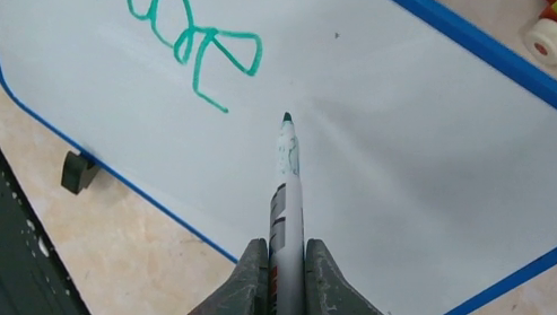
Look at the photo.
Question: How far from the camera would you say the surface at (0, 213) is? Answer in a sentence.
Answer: The camera is 35.5 cm from the surface at (0, 213).

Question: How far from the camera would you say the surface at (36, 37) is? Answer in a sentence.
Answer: I'd estimate 26.7 cm.

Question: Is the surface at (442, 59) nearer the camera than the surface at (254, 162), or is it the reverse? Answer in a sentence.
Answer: That would be the surface at (442, 59).

